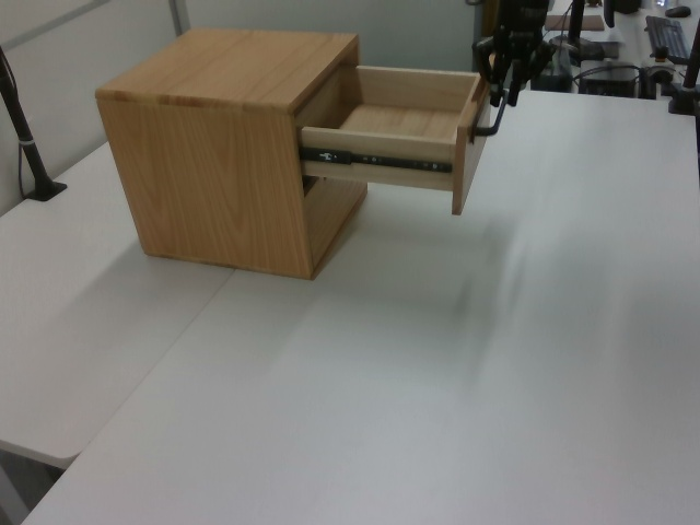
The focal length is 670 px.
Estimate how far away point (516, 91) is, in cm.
106.9
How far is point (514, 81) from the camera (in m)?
1.072
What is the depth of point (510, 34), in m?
1.014
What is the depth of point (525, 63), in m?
1.040
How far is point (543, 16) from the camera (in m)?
0.988
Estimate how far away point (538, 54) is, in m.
1.052
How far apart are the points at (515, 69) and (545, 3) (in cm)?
11.6
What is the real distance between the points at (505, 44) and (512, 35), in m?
0.016
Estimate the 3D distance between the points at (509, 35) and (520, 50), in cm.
3.3
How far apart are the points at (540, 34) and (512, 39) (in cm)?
4.8
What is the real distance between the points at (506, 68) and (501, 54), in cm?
2.3
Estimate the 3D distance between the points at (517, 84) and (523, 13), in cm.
12.1
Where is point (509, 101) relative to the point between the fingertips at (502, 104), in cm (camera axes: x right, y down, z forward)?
1.1, -0.6, 0.3
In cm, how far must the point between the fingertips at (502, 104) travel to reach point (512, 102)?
1.6
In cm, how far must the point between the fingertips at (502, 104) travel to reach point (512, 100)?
1.7
